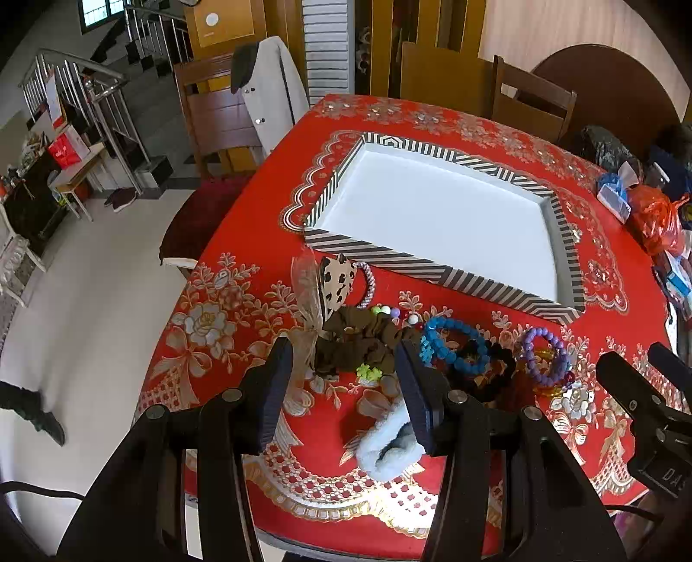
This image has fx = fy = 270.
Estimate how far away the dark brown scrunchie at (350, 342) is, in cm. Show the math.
True span ≈ 8.0 cm
Edge pixels: (316, 343), (420, 337)
Apparent span = √((420 - 316)² + (343 - 337)²) = 104 px
Depth = focal length × true span / apparent span = 270 × 8.0 / 104 = 20.8 cm
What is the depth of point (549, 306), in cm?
21.7
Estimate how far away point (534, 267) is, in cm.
27.6
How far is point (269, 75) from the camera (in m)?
0.645
